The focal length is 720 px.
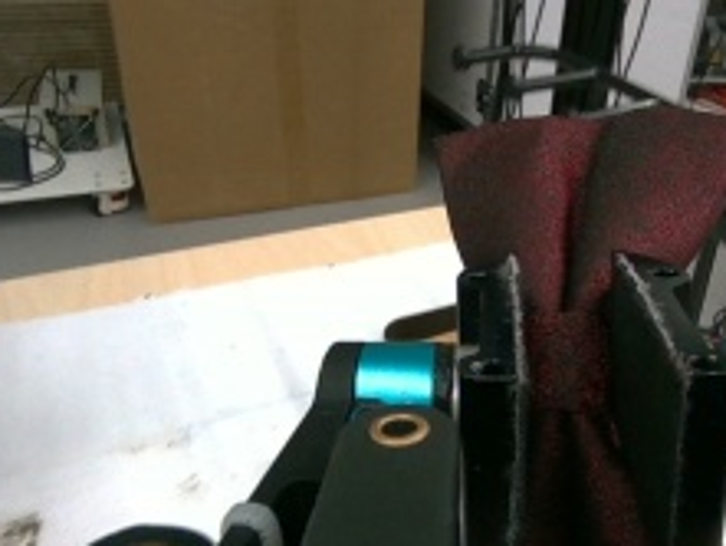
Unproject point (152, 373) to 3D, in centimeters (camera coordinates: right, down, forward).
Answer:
(-11.9, 5.9, 44.4)

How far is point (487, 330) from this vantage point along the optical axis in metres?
0.084

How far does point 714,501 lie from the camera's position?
0.072 m

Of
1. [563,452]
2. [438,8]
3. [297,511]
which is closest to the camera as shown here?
[297,511]

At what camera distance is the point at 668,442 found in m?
0.074

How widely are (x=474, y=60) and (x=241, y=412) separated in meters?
0.229

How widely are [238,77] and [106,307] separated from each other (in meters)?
1.418

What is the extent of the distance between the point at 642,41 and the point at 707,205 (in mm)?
2316

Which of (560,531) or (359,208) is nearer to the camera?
(560,531)

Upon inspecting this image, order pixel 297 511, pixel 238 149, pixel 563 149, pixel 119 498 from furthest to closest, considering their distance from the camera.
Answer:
pixel 238 149, pixel 119 498, pixel 563 149, pixel 297 511

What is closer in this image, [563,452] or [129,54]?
[563,452]

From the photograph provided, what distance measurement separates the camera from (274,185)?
1.998 metres

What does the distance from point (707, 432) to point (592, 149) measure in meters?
0.068

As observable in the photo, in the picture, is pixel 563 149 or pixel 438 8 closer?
pixel 563 149

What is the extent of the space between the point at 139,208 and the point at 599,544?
6.692ft

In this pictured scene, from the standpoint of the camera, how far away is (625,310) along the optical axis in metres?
0.094

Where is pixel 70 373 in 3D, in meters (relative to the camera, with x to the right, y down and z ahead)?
(-0.165, 0.058, 0.446)

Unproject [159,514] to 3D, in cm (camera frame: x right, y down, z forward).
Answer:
(-9.3, 11.4, 35.5)

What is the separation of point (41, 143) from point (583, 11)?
1.513m

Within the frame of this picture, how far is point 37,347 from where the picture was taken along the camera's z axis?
469 millimetres

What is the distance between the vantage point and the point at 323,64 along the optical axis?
186.8 cm

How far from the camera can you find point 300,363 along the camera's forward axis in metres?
0.450

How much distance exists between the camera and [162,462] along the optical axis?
1.263 ft
